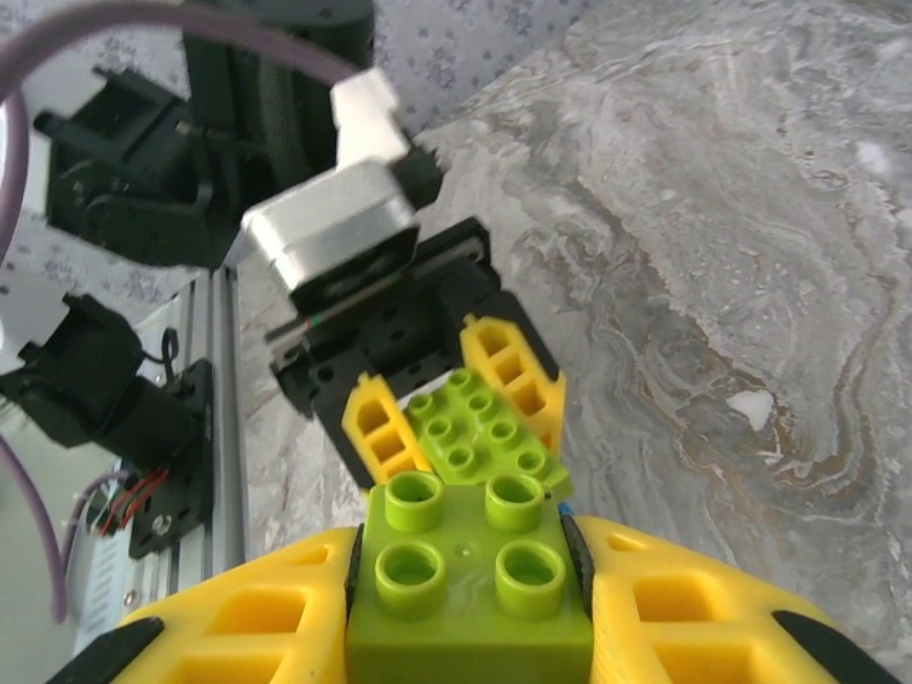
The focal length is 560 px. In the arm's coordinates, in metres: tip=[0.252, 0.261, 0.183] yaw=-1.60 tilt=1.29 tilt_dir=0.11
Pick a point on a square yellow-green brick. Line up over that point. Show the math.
Square yellow-green brick: pixel (470, 572)
Going straight down, the gripper lands at: (464, 553)
Offset right in the picture ≈ 0.007 m
Offset up in the picture ≈ -0.009 m
Picture right, in the arm's axes = (cos(yaw), sin(yaw)) = (cos(-1.60), sin(-1.60)) = (-0.029, -1.000)
Picture up, in the arm's axes = (-sin(yaw), cos(yaw)) = (1.000, -0.029)
Move = offset right * picture right + offset up * picture up = 0.007 * (-0.029, -1.000) + (-0.009) * (1.000, -0.029) = (-0.009, -0.007) m
Target = tip + move = (0.252, 0.261) + (-0.009, -0.007) = (0.243, 0.254) m
Length of the move = sqrt((-0.009)^2 + (-0.007)^2) = 0.011 m
Lined up before the move (within 0.02 m)? 0.011 < 0.02, so yes
